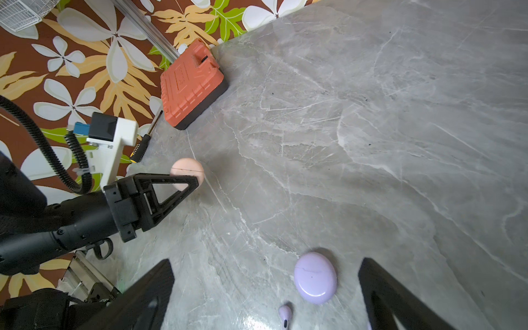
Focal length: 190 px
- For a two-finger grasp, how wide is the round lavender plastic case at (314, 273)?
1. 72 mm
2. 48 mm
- 2.
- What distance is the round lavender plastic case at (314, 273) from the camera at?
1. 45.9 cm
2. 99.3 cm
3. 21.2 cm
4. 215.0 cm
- 3.
